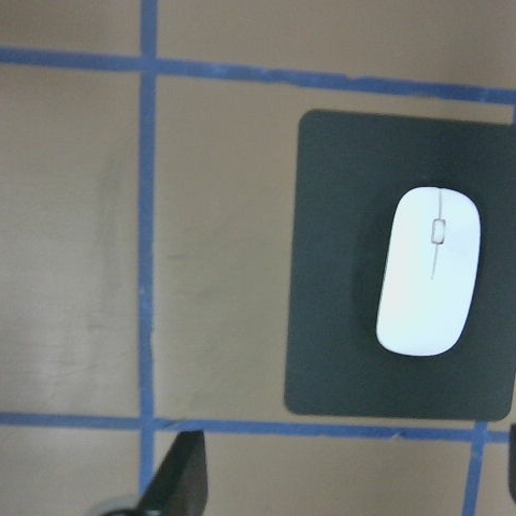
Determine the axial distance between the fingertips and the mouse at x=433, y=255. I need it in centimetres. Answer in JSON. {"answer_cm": 15.3}
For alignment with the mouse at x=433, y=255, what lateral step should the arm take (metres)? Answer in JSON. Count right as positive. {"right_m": 0.059}
